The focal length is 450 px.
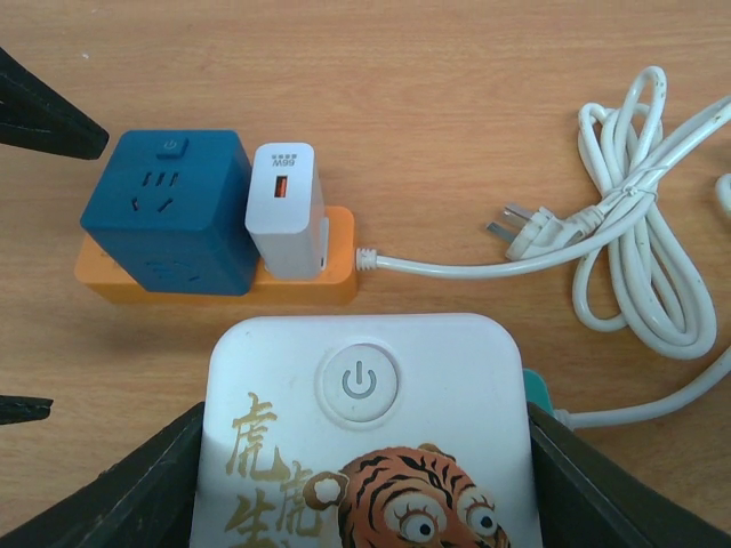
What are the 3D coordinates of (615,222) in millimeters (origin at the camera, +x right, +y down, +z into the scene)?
(139, -27, 245)

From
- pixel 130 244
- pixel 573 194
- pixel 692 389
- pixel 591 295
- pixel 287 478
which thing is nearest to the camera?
pixel 287 478

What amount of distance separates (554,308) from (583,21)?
0.253 m

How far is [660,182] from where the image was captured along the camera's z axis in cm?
28.5

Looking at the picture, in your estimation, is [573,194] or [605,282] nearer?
[605,282]

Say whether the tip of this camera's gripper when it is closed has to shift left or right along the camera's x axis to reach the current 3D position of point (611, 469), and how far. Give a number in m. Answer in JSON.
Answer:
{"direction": "right", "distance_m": 0.037}

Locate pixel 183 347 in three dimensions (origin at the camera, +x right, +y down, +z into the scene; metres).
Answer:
(-0.104, 0.045, 0.260)

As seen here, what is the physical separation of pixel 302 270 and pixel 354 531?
168 millimetres

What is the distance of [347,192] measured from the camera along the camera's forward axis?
0.299 metres

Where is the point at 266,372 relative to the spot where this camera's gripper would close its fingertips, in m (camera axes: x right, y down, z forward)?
(-0.018, -0.015, -0.015)

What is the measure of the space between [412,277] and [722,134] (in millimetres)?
233

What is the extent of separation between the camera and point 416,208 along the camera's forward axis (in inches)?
11.41

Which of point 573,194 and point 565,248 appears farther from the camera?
point 573,194

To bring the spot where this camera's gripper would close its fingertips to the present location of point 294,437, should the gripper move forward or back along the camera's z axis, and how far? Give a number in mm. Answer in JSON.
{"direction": "back", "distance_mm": 20}

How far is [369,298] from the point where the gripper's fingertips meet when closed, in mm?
171

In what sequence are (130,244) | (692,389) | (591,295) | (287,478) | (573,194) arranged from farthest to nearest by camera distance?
(573,194) → (591,295) → (692,389) → (130,244) → (287,478)

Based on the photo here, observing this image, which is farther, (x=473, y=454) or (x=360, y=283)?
(x=360, y=283)

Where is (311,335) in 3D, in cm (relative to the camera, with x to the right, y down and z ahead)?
(-1.0, 1.2, 8.4)

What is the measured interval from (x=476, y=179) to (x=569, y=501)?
25.1cm

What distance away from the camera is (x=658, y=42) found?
339 mm

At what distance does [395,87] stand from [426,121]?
4.1 centimetres

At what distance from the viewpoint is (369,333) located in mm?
83

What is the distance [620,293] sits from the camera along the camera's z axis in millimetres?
238

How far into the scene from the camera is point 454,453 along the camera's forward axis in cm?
7.5

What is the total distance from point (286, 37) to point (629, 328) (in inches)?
13.18

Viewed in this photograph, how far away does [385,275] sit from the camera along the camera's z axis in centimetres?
27.1

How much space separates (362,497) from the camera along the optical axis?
70 millimetres
